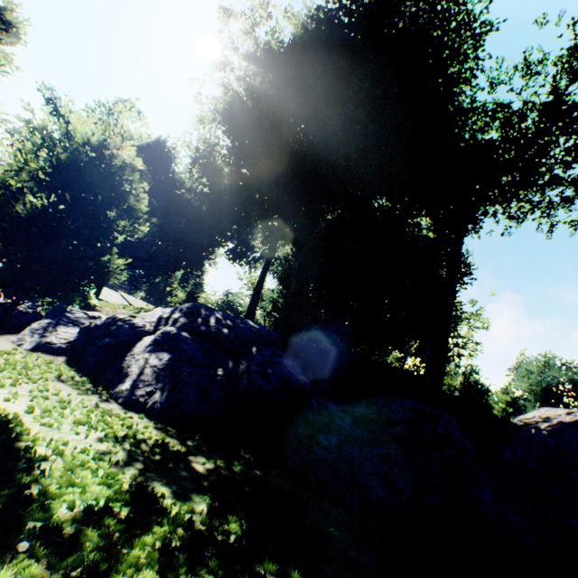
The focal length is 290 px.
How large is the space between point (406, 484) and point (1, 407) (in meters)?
6.89

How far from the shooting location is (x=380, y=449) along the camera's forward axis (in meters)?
6.25

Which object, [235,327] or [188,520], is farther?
[235,327]

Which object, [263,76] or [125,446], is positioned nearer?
[125,446]

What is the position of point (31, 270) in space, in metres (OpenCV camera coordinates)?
(-4.21, -0.30, 4.72)

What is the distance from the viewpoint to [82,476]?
3.09m

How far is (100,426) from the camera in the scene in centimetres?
462

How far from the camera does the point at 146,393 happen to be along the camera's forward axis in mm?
6258

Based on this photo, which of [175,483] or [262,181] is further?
[262,181]

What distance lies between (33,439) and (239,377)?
14.0 ft

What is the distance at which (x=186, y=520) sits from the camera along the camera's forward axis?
3.02 metres

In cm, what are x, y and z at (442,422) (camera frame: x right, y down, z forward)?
(335, 292, 632)

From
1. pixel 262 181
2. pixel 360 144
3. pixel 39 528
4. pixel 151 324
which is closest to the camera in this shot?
pixel 39 528

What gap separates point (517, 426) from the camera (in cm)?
985

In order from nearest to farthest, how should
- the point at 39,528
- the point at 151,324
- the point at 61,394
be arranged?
the point at 39,528 → the point at 61,394 → the point at 151,324

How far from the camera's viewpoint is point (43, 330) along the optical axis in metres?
8.55

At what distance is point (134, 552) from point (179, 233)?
4138 cm

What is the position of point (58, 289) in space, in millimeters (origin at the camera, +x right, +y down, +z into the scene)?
(-3765, 7, 4715)

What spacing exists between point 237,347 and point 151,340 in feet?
7.63

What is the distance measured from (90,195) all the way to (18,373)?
12.3ft

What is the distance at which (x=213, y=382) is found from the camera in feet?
23.2

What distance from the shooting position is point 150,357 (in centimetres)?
711

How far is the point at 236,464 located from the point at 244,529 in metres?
1.76
